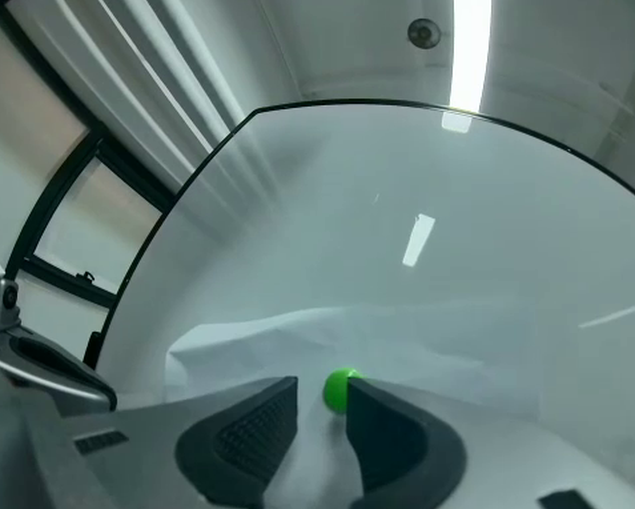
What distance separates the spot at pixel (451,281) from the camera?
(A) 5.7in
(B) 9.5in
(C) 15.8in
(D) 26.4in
A
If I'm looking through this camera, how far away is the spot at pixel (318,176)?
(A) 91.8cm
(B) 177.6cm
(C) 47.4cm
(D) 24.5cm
D
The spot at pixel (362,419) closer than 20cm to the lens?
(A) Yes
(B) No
A
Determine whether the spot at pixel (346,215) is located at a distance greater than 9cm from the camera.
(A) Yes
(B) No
A
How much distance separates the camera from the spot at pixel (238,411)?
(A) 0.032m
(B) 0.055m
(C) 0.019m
B
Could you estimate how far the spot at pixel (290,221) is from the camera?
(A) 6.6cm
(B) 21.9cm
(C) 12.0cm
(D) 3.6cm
B
